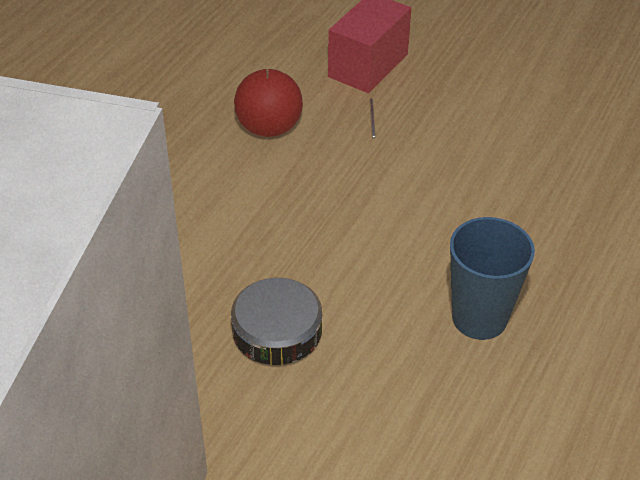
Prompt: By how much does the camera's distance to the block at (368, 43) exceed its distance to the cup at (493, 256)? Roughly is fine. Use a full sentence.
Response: The difference in camera distance, the block at (368, 43) minus the cup at (493, 256), is 213 millimeters.

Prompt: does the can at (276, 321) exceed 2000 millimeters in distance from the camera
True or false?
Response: false

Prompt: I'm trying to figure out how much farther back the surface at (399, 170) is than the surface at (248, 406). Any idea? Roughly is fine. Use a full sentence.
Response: With the surface at (248, 406) set to zero depth, the surface at (399, 170) sits at 217 millimeters.

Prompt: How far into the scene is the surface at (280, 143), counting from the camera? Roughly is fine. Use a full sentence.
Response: The picture puts the surface at (280, 143) at a depth of 1226 millimeters.

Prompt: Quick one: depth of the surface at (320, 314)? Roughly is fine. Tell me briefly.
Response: The surface at (320, 314) sits 1012 millimeters from the camera.

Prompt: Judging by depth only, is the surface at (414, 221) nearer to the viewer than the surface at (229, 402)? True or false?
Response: false

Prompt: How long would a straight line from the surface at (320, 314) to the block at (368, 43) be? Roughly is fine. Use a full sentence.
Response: A string stretched from the surface at (320, 314) to the block at (368, 43) would measure 377 millimeters.

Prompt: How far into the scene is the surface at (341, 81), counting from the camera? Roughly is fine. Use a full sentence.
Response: The range from the camera to the surface at (341, 81) is 1301 millimeters.

